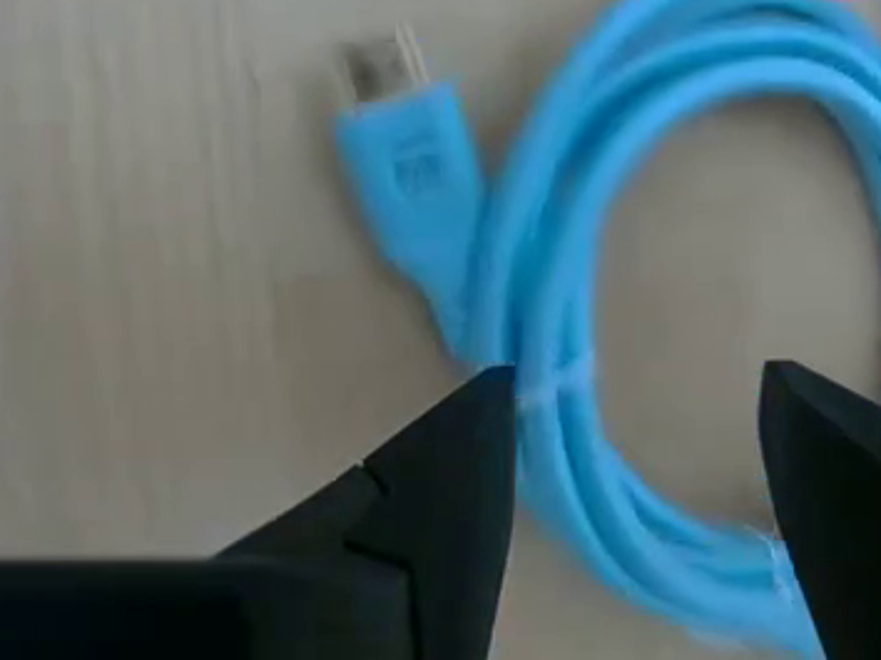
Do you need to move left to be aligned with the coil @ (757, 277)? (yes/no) no
